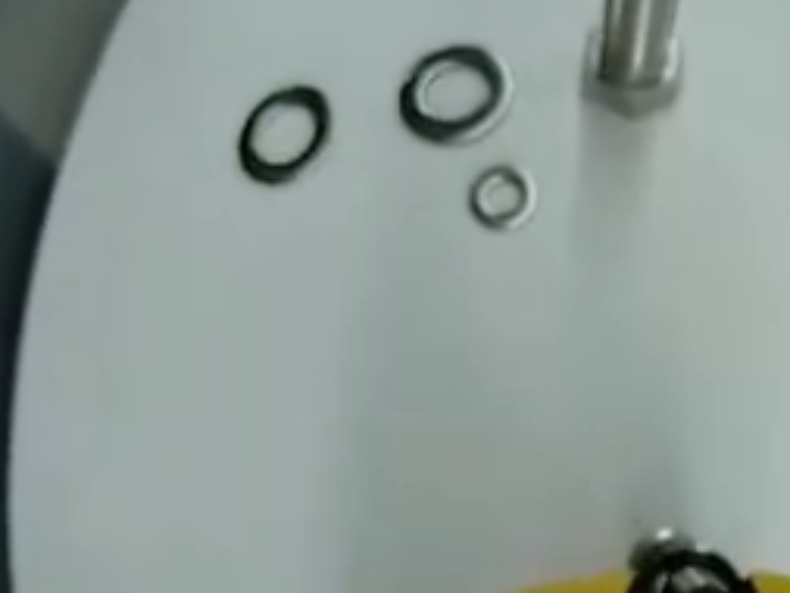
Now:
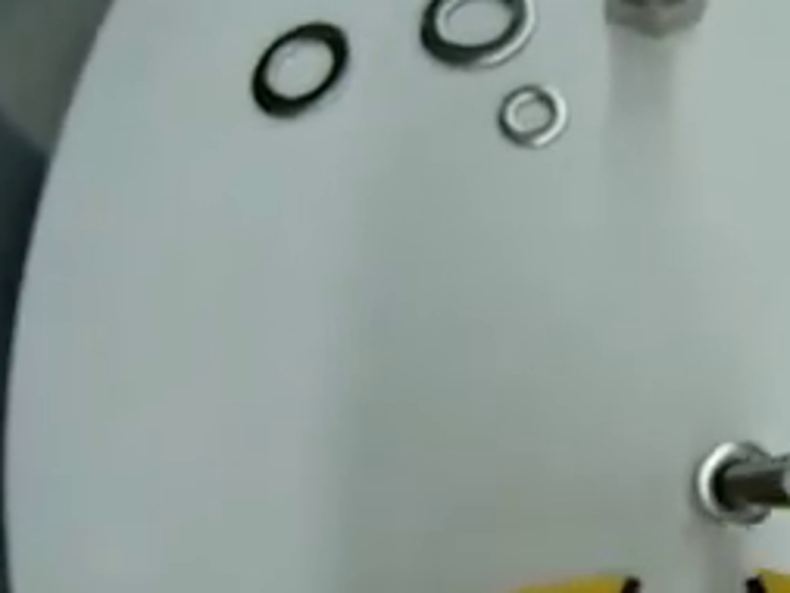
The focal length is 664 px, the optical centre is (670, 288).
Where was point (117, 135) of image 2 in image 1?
[111, 187]
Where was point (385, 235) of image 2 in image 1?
[361, 313]
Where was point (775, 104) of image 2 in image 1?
[745, 190]
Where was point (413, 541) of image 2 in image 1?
out of view
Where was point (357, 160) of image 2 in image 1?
[336, 236]
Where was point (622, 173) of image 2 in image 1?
[588, 261]
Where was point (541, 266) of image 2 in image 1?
[506, 353]
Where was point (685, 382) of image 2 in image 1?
[637, 470]
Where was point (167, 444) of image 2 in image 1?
[162, 495]
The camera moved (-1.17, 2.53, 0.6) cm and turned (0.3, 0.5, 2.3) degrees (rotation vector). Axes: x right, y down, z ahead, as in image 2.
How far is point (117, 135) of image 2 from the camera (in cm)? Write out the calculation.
Match in image 1: (111, 187)
Lens distortion: too large to triangulate
Depth ~ 16.1 cm
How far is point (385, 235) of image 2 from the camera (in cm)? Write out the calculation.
Match in image 1: (361, 313)
Lens distortion: too large to triangulate
Depth ~ 16.2 cm
